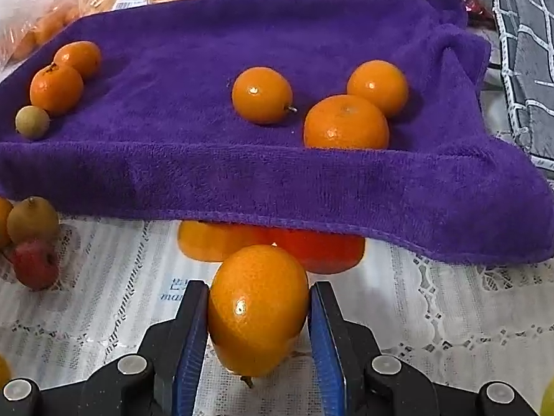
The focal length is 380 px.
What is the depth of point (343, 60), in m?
0.255
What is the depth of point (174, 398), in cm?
6.9
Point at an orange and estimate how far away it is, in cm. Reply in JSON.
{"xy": [258, 309], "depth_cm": 10.2}
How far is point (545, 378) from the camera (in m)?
0.098
